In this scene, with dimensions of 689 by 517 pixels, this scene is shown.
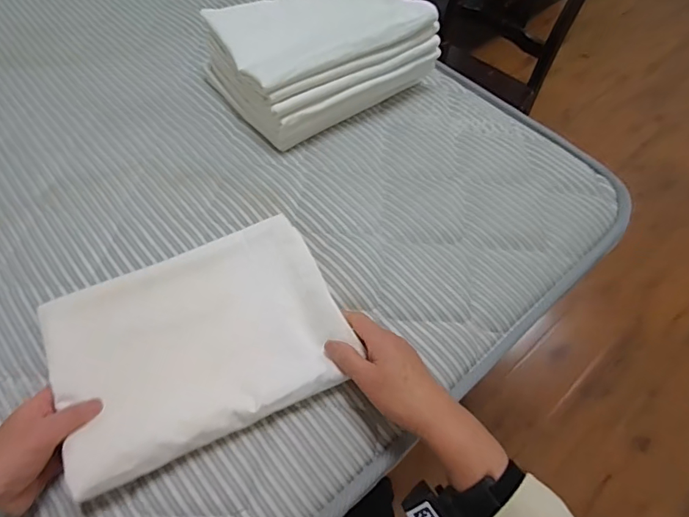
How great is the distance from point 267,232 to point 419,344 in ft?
0.689

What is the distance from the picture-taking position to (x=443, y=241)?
577mm

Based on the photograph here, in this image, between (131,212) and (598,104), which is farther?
(598,104)

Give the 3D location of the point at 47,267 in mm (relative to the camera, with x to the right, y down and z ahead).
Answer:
(-341, 10, 499)

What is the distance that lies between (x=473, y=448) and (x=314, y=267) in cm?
23.2

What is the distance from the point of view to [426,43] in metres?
0.668

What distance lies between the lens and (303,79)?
1.868 feet

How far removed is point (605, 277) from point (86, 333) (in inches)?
65.96

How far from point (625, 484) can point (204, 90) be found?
1378 millimetres

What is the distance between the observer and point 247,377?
435 mm

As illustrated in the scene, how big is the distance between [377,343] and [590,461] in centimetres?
114.1

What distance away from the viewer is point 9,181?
568mm

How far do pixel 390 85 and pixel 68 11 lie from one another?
2.245 ft

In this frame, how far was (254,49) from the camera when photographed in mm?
609

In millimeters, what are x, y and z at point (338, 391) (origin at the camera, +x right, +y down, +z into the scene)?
(-7, 133, 466)

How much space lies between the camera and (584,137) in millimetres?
2260

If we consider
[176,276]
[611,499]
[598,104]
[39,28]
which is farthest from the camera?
[598,104]

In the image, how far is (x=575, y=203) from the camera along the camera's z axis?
0.653 metres

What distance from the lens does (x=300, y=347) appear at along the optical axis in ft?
1.493

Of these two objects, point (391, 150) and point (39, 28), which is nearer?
point (391, 150)

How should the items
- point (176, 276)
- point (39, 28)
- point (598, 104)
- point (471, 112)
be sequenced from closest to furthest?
point (176, 276), point (471, 112), point (39, 28), point (598, 104)

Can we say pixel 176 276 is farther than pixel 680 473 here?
No

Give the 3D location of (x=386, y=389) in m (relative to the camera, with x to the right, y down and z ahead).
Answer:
(0.035, 0.113, 0.405)
